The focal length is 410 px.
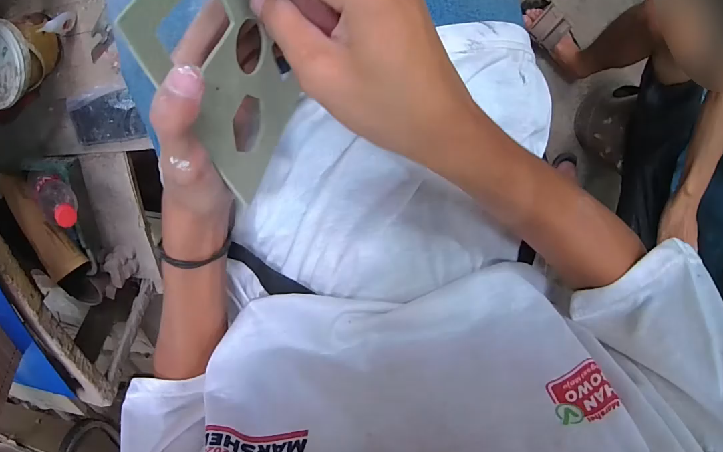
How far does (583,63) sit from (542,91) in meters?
0.626

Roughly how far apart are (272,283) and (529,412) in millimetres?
203

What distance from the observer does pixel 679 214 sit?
1.652 ft

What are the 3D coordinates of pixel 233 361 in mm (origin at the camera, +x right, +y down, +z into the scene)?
(-91, 102, 281)

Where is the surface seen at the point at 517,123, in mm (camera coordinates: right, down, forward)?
(127, -79, 308)

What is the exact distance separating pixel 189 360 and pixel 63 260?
0.479 m

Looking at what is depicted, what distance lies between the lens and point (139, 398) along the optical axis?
0.965ft

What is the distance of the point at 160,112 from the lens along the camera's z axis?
14.0 cm

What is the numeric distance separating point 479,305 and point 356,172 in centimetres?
12.6

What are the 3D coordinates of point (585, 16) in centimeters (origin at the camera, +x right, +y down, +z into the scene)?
(57.5, -49.8, 81.8)

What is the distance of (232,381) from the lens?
271 millimetres

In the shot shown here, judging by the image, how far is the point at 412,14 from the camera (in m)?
0.144

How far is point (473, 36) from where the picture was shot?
289 millimetres

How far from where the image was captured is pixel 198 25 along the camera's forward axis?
0.179 metres

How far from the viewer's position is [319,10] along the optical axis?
0.158 metres

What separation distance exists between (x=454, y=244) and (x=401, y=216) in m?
0.043

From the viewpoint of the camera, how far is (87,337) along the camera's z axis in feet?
2.669
